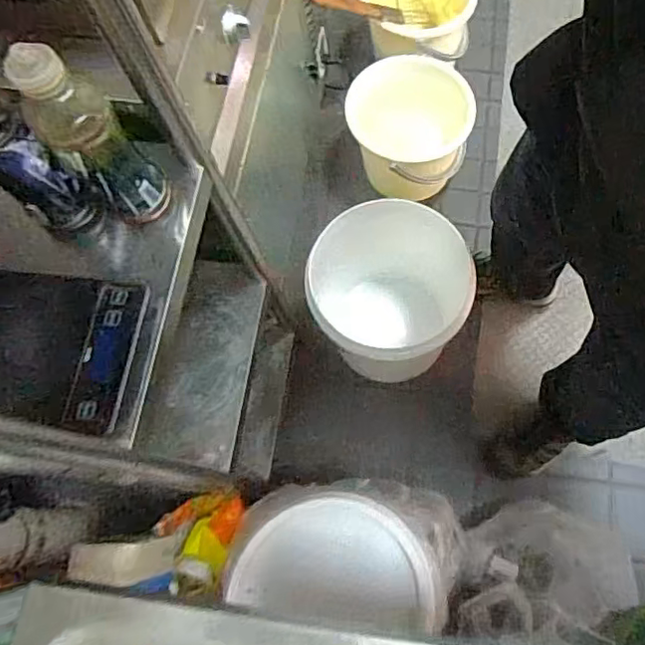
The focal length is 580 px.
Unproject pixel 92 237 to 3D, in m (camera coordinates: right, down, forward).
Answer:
(-0.249, -0.095, 0.680)

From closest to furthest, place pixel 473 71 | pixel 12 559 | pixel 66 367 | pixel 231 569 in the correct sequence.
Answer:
pixel 66 367, pixel 231 569, pixel 12 559, pixel 473 71

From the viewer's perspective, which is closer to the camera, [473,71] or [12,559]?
[12,559]

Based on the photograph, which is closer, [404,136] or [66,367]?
[66,367]

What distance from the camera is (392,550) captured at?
92.4 centimetres

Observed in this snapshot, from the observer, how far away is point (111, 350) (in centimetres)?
62.2

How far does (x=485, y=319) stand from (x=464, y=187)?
14.48 inches

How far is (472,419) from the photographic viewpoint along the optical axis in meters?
1.31

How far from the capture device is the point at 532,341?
132.9cm

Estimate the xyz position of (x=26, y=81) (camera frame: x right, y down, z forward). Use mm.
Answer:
(-230, -192, 490)

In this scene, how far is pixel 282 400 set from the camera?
126.5cm

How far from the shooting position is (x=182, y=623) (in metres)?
0.53

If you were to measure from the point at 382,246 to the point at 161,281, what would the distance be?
798 millimetres

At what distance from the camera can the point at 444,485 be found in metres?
1.26

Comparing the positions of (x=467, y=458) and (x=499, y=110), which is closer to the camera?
(x=467, y=458)

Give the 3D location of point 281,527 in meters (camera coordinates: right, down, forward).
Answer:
(-0.057, 0.312, 0.919)

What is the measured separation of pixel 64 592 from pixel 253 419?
678 millimetres

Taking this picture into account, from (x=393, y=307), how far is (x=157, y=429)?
0.64 meters

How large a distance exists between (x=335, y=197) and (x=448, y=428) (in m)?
0.64

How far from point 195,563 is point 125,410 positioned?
0.48 meters

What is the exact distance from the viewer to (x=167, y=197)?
0.67 m

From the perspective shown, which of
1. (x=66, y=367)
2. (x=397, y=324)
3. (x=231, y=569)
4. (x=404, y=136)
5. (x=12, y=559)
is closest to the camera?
(x=66, y=367)

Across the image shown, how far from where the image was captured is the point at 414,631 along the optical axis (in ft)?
2.86
